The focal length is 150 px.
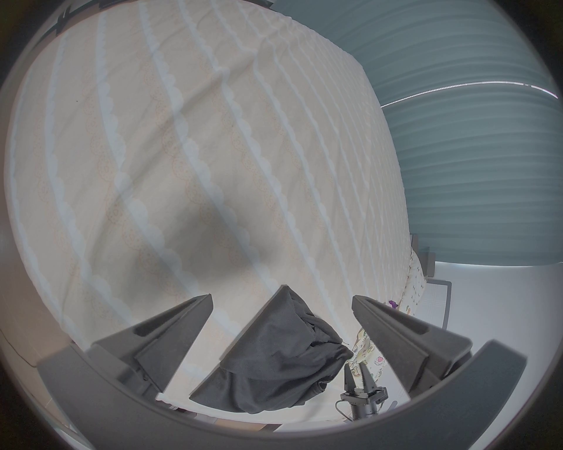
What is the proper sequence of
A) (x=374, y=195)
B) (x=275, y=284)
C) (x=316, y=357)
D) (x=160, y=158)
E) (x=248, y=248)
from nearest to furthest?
1. (x=160, y=158)
2. (x=248, y=248)
3. (x=275, y=284)
4. (x=316, y=357)
5. (x=374, y=195)

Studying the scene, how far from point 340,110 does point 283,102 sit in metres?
0.220

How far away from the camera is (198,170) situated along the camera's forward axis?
0.144m

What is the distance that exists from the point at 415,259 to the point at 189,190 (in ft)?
5.334

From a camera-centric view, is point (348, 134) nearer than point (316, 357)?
No

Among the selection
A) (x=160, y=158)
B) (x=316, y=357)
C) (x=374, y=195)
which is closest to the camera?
(x=160, y=158)

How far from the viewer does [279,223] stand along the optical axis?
210mm

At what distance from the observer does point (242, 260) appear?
17.6cm

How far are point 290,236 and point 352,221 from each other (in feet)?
0.651

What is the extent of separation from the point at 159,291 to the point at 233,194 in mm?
130

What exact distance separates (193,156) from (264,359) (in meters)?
0.271

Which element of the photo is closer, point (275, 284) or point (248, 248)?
point (248, 248)

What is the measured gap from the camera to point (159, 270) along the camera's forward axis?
0.394ft

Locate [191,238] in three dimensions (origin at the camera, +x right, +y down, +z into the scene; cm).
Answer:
(-9.0, 1.3, 14.1)

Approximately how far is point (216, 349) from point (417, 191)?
1.736 m

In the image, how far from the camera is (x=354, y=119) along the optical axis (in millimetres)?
387

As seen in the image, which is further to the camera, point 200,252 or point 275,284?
point 275,284

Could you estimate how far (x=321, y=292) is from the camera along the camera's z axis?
0.273 meters

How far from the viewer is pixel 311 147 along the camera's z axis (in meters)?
0.251

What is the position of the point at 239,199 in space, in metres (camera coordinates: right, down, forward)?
(-0.048, -0.029, 0.173)

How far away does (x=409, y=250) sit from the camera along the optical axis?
103.7 cm

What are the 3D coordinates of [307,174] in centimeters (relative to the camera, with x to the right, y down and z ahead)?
(4.5, -8.4, 24.4)

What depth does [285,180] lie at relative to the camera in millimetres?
215
